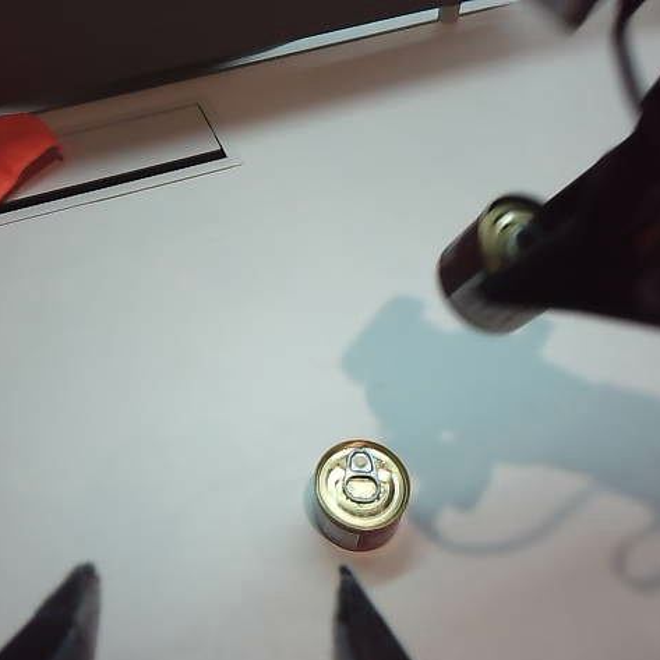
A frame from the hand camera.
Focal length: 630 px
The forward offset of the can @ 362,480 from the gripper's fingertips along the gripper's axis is 210 millimeters.
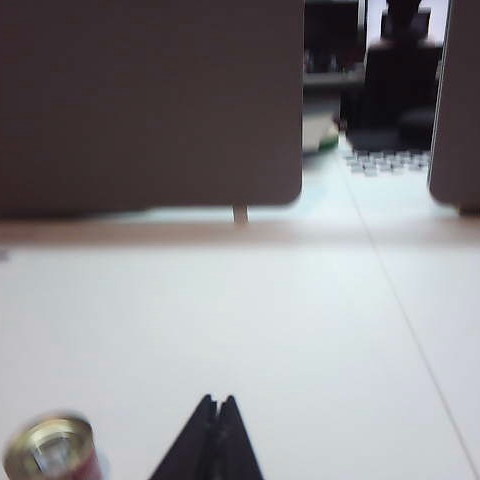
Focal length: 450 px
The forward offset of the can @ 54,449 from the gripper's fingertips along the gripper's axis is 114 millimeters.
